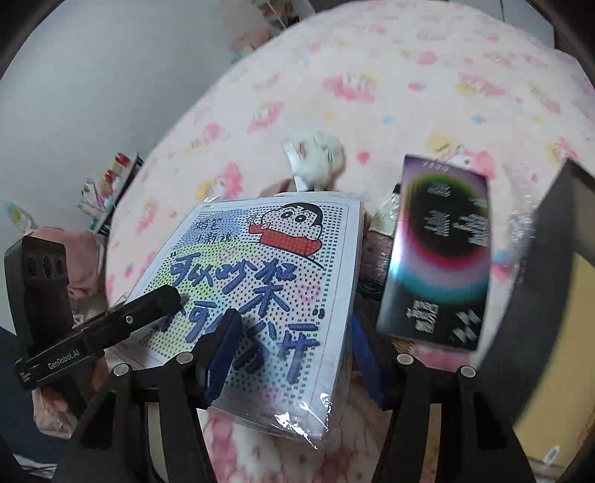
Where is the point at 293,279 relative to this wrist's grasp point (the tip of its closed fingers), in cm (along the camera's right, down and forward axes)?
(-0.2, -2.1, 0.7)

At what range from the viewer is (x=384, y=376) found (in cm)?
7.0

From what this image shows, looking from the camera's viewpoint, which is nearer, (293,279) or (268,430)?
(268,430)

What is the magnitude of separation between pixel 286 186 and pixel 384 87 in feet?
0.635

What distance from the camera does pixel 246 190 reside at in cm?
27.1

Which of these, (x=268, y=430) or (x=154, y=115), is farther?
(x=154, y=115)

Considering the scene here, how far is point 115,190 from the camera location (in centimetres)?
106.0

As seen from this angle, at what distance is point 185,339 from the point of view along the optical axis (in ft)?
0.424

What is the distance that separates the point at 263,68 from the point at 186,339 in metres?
0.587

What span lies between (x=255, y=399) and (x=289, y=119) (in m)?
0.323

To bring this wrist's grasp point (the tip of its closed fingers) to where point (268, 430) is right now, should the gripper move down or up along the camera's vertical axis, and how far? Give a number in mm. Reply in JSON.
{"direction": "down", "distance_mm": 53}

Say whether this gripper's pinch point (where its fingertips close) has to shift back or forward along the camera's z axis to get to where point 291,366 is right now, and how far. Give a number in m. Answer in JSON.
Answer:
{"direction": "back", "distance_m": 0.024}

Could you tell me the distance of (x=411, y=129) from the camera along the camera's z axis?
0.208m

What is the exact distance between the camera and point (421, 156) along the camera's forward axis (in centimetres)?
20.1

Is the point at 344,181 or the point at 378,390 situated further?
the point at 344,181

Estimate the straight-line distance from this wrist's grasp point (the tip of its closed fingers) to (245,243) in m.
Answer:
0.069

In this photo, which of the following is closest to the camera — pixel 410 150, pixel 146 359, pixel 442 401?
pixel 442 401

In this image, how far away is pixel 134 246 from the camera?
34.0 cm

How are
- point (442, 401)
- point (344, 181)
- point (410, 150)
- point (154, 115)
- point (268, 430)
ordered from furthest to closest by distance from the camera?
point (154, 115) → point (344, 181) → point (410, 150) → point (268, 430) → point (442, 401)

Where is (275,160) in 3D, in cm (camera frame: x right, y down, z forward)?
(-2.5, -11.6, 26.8)

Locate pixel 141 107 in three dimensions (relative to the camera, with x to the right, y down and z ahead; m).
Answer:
(-1.059, -1.012, 1.074)

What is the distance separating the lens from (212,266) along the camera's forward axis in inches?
6.32

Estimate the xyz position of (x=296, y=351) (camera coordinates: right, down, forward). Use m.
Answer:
(0.001, 0.050, 0.109)

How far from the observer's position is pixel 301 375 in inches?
3.99

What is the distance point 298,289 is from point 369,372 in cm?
6.5

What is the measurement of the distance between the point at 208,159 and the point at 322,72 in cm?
24.1

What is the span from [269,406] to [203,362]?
4.6 centimetres
